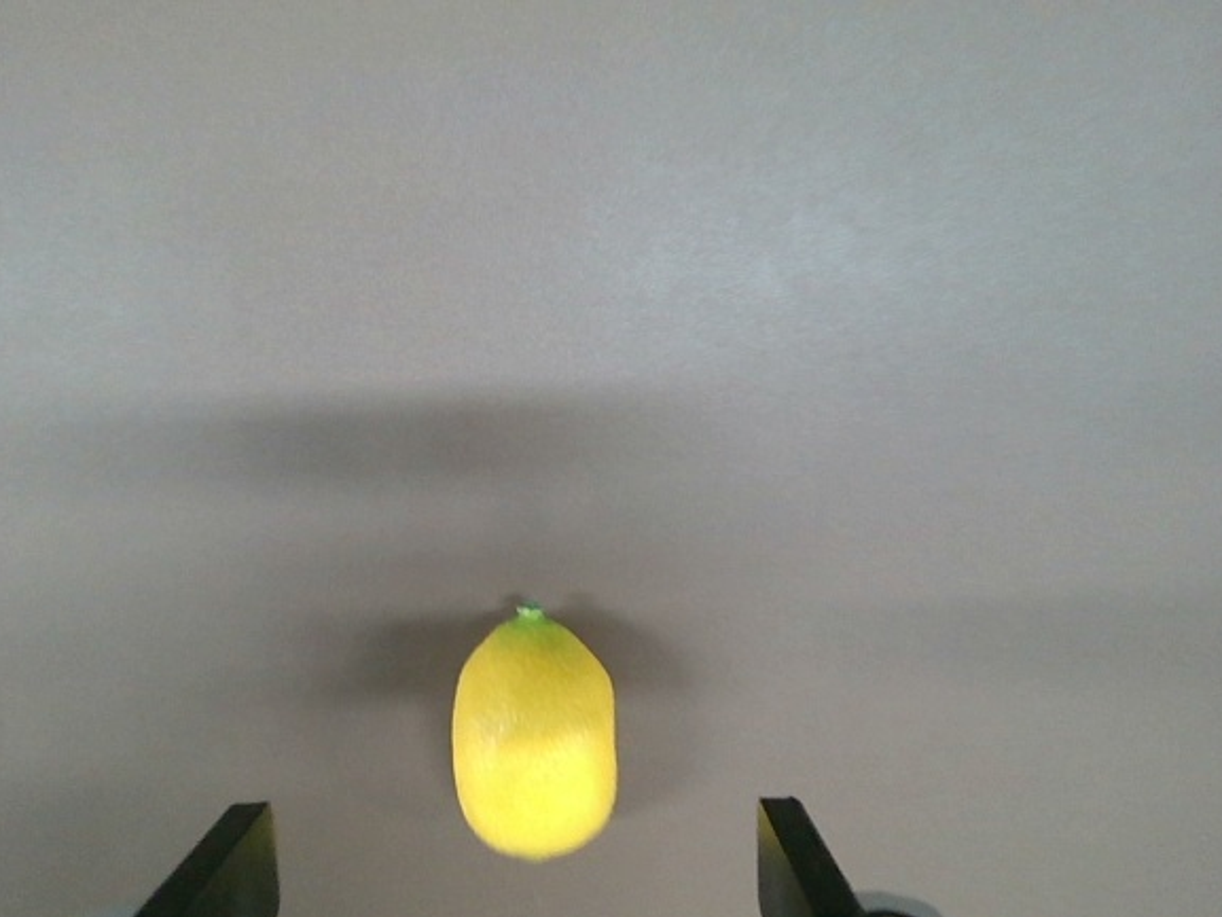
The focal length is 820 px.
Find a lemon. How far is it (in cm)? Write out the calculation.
Pixel: (532, 731)
Edge pixels: (528, 604), (538, 858)
Span in the image = √((538 − 528)² + (858 − 604)²) = 254 px
Real span ≈ 8.8 cm
Distance from the camera = focal length × real span ÷ span in the image = 820 × 8.8 ÷ 254 = 28.4 cm
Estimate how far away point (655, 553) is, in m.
0.31
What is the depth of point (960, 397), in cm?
29.3
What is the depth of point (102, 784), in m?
0.34
